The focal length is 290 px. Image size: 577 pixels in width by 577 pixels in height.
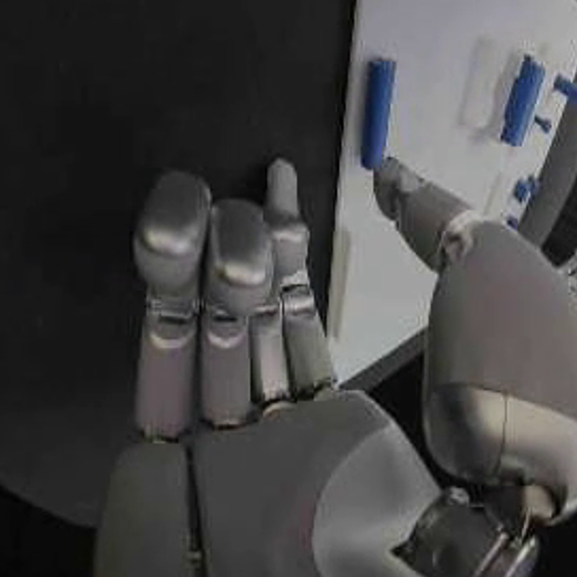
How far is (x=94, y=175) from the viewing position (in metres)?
0.111

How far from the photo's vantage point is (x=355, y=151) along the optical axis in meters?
0.156

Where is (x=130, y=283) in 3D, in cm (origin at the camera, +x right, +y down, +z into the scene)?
(-9.0, 0.0, 15.1)

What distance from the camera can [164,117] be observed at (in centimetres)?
11.1

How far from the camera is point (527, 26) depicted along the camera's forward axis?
0.439ft

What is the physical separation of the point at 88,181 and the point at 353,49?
0.451 feet

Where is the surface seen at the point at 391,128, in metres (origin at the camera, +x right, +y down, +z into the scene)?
(0.062, -0.079, 0.155)

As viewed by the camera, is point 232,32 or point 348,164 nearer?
point 232,32

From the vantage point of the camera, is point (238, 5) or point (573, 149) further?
point (573, 149)

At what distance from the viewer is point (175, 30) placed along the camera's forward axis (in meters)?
0.091

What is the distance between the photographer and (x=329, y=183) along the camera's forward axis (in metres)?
0.168

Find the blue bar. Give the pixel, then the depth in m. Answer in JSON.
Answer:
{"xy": [380, 109], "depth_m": 0.125}

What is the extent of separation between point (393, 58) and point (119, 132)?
142 mm

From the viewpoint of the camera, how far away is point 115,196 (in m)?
0.121

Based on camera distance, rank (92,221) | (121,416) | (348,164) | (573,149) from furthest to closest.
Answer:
1. (573,149)
2. (121,416)
3. (348,164)
4. (92,221)

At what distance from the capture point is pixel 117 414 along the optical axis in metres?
0.209

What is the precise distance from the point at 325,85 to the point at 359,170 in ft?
0.168

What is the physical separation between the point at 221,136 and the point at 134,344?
125mm
